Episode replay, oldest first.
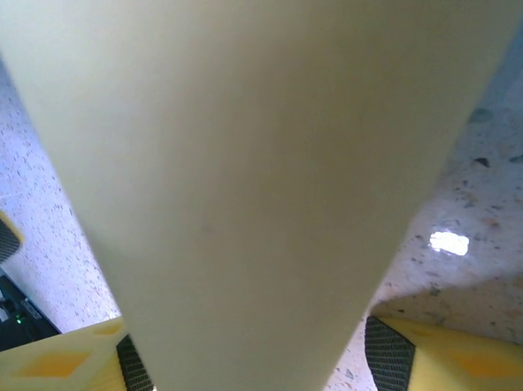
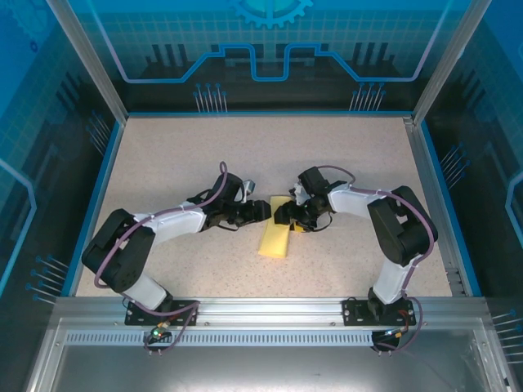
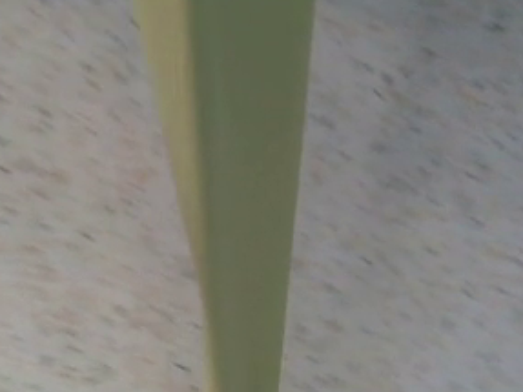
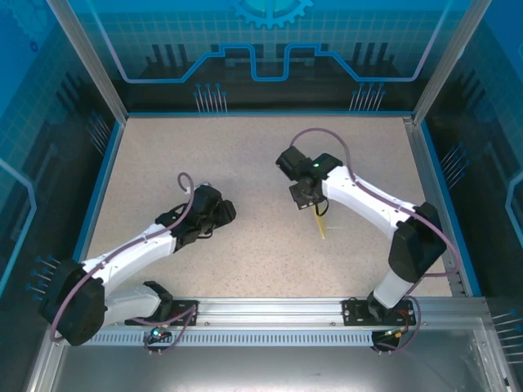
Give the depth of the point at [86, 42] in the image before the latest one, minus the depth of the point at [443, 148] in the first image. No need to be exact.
14 centimetres

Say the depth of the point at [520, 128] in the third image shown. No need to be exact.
25 centimetres

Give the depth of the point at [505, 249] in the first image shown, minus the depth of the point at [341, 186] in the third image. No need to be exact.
-17 centimetres

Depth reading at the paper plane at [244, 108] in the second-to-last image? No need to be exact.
23 centimetres

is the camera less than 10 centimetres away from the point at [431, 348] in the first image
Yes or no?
yes

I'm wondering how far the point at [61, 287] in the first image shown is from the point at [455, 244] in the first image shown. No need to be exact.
31 centimetres

